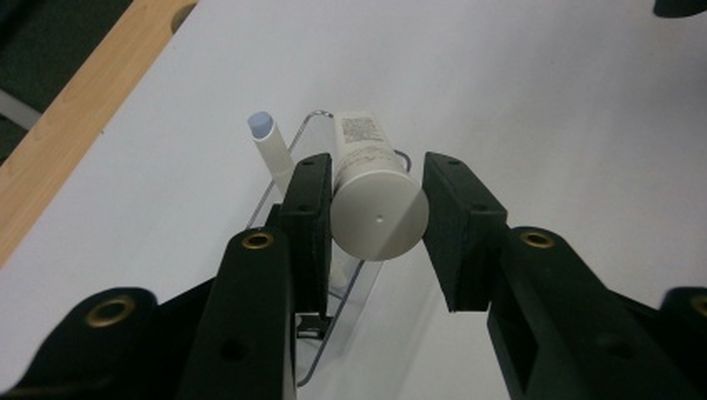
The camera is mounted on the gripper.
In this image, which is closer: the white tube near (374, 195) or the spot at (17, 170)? Comparing the white tube near (374, 195) with the spot at (17, 170), the nearer to the camera is the white tube near (374, 195).
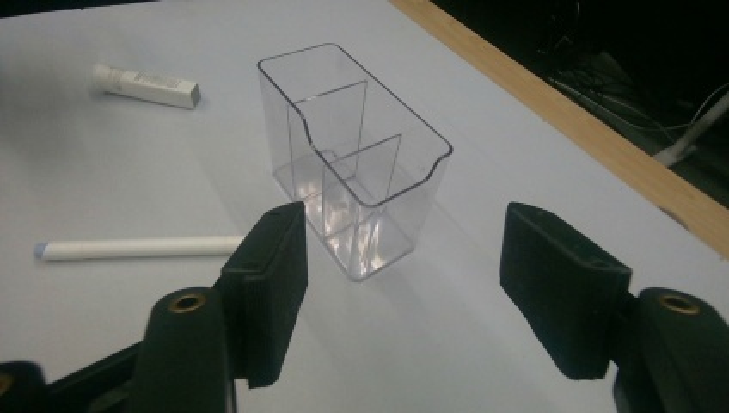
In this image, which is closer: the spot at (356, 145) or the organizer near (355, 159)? Comparing the spot at (356, 145) with the organizer near (355, 159), the nearer to the camera is the organizer near (355, 159).
